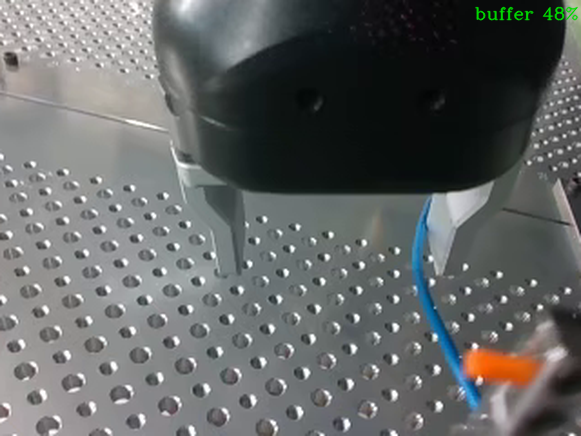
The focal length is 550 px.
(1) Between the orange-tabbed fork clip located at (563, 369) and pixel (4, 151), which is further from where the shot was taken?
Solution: pixel (4, 151)
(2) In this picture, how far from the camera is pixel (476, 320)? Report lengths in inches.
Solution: 11.2
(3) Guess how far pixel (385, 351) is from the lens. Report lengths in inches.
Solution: 10.2
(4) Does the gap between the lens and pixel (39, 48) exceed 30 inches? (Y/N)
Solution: N
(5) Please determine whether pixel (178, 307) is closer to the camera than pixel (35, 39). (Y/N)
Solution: Y
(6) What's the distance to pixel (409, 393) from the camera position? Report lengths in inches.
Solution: 9.6
